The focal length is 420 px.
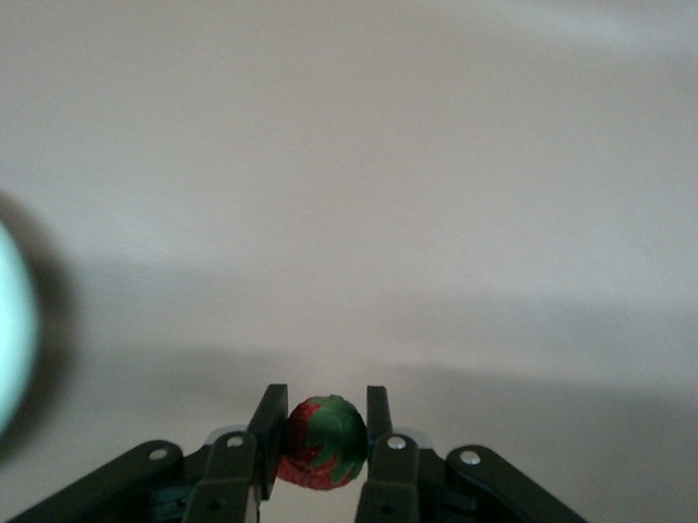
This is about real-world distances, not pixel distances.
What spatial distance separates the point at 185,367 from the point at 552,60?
305mm

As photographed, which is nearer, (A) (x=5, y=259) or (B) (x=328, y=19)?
(A) (x=5, y=259)

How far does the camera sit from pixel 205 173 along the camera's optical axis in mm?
264

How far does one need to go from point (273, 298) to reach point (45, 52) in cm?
21.1

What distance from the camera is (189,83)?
266mm

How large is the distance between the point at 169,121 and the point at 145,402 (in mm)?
176

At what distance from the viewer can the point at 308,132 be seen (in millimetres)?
266

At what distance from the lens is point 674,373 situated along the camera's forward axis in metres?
0.268

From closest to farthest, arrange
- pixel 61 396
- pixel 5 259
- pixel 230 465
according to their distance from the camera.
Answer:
pixel 230 465 → pixel 5 259 → pixel 61 396

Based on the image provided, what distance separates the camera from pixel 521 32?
0.272 meters

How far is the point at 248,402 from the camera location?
261 mm

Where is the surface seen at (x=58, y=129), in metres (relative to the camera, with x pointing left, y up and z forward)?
(0.184, 0.086, 0.263)

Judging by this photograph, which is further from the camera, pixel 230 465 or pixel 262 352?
pixel 262 352

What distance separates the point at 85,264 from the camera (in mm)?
260

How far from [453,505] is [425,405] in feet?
0.530

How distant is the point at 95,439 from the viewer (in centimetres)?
25.7

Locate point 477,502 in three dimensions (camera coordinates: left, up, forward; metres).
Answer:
(-0.030, -0.057, 0.100)

